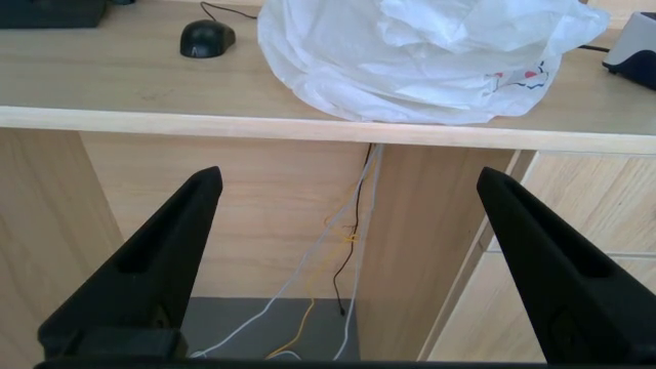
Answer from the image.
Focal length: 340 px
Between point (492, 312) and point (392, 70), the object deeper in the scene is point (492, 312).
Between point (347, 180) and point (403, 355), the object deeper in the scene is point (347, 180).
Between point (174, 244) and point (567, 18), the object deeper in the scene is point (567, 18).
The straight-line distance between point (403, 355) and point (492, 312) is 249mm.
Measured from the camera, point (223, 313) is 1039mm away.
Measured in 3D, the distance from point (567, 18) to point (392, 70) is 104mm.
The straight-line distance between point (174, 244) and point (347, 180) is 729mm.
